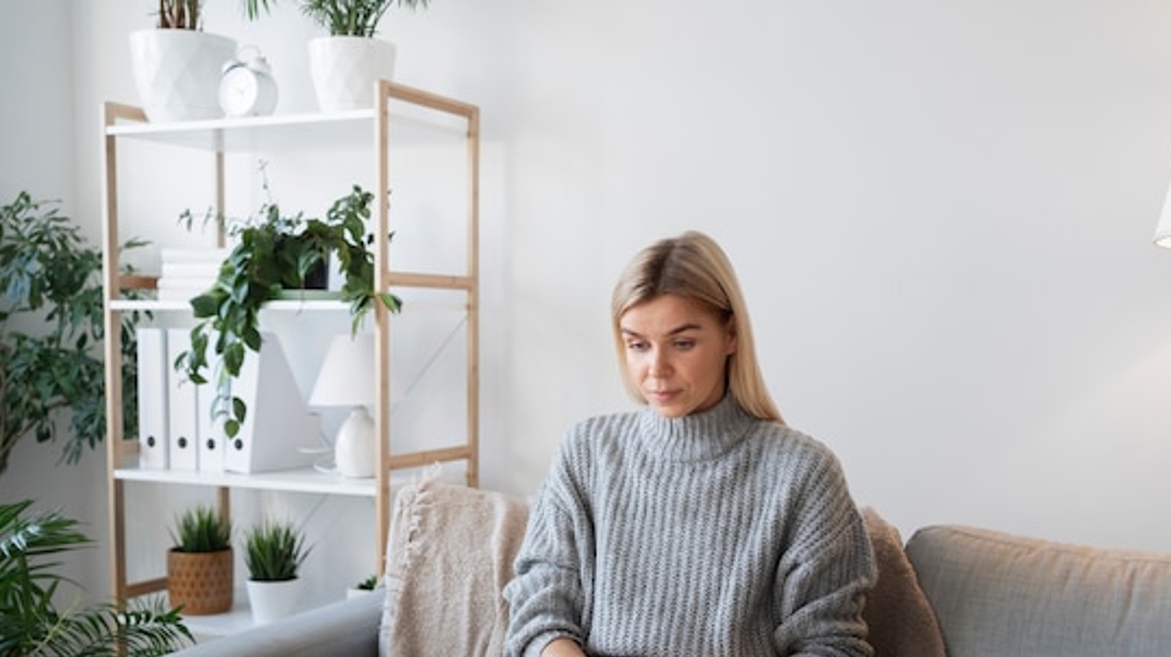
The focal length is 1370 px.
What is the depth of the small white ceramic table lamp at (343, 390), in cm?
271.1
